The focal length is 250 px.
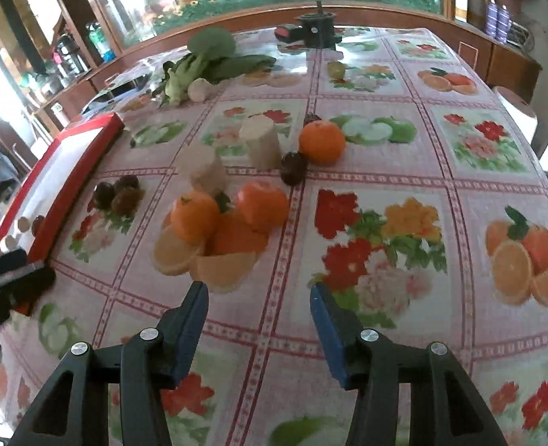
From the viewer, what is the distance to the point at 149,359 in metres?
0.062

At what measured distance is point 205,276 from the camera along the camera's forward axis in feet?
0.503

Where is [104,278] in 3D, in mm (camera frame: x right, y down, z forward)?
(-138, 46, 164)

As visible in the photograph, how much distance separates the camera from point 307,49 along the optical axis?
341 millimetres

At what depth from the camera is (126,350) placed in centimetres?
6.2

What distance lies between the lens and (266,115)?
0.239 m

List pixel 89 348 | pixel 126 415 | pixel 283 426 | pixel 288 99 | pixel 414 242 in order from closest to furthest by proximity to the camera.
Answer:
pixel 126 415 → pixel 89 348 → pixel 283 426 → pixel 414 242 → pixel 288 99

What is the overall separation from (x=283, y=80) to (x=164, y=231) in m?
0.237

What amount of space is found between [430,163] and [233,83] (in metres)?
0.264

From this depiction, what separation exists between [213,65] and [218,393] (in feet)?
1.337

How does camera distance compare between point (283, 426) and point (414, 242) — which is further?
point (414, 242)

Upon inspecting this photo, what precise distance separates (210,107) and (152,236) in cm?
17.7

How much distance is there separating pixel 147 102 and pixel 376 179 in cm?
36.3

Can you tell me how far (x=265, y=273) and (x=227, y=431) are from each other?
0.327 ft

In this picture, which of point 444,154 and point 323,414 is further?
point 444,154

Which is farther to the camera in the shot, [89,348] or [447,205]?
[447,205]

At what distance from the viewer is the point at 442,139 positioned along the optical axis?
0.179 meters

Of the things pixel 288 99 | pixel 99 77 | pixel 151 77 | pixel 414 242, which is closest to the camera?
pixel 414 242

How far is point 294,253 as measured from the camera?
15.3 cm

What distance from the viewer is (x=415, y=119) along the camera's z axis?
0.199m

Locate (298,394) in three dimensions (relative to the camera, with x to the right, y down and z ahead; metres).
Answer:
(0.015, 0.090, 0.107)

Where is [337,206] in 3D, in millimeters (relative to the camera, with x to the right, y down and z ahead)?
(44, -12, 166)

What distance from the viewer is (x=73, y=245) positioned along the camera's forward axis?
190 mm
